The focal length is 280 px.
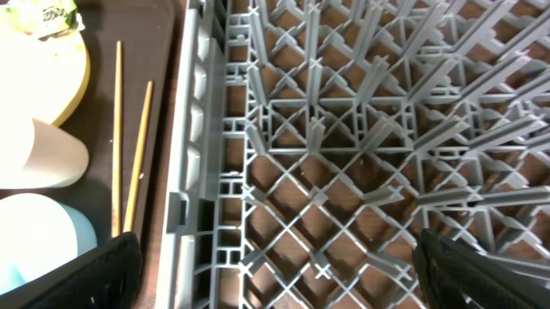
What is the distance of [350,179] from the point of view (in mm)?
273

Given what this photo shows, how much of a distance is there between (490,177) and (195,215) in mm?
286

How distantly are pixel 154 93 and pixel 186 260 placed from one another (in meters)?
0.20

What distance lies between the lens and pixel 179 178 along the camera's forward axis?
0.20m

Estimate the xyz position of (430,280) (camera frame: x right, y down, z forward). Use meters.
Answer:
(0.049, 0.040, 0.087)

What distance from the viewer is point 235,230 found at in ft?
0.93

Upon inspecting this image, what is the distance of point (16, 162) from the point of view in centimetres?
23.2

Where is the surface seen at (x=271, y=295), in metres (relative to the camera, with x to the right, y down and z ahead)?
(0.000, 0.139, 0.271)

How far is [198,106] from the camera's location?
0.25 metres

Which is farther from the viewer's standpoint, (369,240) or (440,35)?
(440,35)

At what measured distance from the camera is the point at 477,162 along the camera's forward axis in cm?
27.1

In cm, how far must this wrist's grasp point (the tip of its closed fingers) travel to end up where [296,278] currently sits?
19.0

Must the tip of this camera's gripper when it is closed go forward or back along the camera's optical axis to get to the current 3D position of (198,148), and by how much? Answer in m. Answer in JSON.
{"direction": "forward", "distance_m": 0.150}

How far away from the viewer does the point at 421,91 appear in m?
0.27

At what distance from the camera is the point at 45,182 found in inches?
10.76

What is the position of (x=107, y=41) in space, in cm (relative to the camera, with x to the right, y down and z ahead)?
(-21.0, -14.3, 35.3)

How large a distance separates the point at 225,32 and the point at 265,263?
0.850 feet

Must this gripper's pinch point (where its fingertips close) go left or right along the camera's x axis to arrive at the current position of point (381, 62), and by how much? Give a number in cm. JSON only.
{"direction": "right", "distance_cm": 8.7}

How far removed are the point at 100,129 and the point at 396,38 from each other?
0.36 metres

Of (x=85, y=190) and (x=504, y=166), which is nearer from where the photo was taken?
(x=504, y=166)

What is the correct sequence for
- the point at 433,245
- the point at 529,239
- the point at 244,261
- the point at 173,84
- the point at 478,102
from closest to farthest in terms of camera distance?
the point at 433,245 < the point at 244,261 < the point at 529,239 < the point at 478,102 < the point at 173,84

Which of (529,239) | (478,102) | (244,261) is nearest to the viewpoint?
(244,261)

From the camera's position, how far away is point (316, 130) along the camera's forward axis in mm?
219

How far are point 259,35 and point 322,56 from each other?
90 millimetres

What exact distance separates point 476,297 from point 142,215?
0.973 ft

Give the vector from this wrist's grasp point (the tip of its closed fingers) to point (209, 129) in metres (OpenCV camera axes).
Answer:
(-0.060, -0.058, 0.171)

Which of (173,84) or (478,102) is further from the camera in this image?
(173,84)
